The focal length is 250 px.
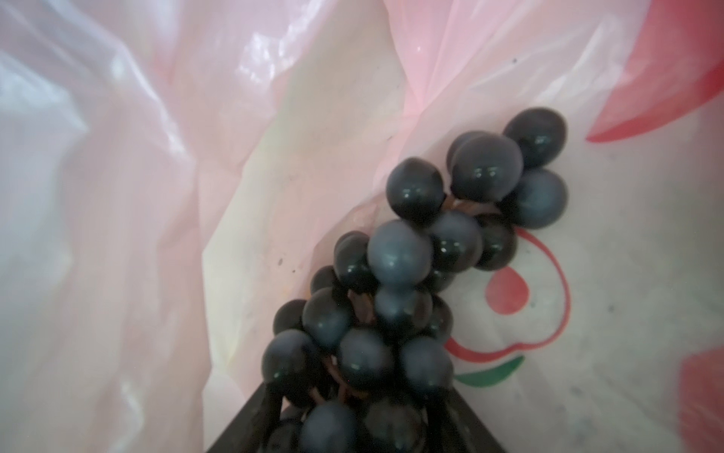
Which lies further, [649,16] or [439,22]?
[439,22]

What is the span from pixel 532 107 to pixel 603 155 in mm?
27

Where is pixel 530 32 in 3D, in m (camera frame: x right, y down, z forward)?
(0.064, -0.071, 0.093)

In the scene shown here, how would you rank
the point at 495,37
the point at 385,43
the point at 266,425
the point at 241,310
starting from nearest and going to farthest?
the point at 266,425 < the point at 495,37 < the point at 385,43 < the point at 241,310

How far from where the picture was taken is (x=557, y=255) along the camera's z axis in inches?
3.36

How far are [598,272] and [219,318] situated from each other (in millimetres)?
178

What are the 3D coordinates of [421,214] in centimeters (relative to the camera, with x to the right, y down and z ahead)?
(2.3, -0.8, 8.6)

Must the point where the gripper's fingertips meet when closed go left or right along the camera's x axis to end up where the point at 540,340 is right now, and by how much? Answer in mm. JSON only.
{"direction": "right", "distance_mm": 63}

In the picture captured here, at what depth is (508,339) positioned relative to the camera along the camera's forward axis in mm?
89

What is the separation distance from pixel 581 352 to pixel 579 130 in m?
0.068

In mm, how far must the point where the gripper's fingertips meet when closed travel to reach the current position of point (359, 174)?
84

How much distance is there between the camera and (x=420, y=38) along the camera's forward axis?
0.373 ft

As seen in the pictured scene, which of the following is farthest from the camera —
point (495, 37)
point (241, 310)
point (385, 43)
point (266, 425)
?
point (241, 310)

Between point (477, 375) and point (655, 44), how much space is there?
114 millimetres

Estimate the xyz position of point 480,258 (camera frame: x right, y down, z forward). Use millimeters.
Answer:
(43, 6, 87)

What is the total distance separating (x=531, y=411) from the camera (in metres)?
0.084

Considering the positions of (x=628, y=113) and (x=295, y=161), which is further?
(x=295, y=161)

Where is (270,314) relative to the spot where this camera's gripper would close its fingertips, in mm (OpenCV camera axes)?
(-44, -13, 43)

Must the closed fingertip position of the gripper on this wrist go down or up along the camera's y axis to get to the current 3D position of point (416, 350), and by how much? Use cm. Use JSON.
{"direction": "up", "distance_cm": 1.9}

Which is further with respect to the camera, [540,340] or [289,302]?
[289,302]

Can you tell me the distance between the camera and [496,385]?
0.089m

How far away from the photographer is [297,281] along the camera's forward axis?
5.19 inches

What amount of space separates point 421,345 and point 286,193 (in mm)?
101

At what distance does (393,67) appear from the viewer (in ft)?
0.390

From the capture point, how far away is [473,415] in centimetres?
7.1

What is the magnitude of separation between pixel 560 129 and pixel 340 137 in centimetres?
8.9

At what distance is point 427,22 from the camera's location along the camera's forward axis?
0.370 ft
